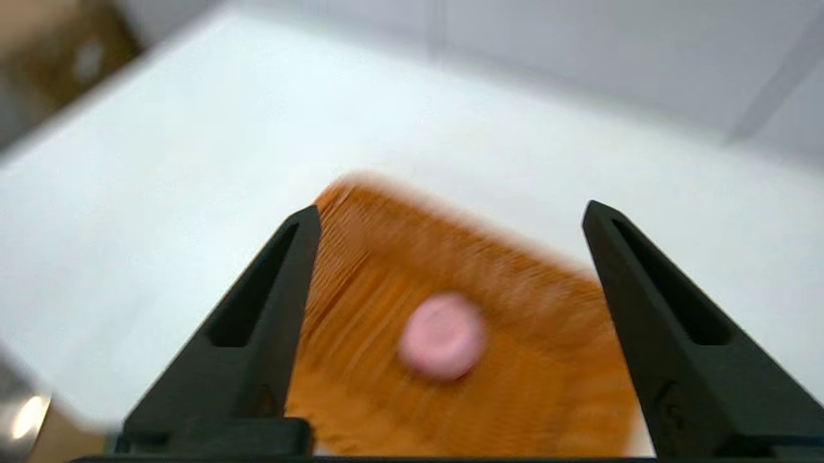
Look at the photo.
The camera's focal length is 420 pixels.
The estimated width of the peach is 6.3 cm.
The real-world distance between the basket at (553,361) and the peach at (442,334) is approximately 10.1 cm.
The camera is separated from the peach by 31.4 cm.
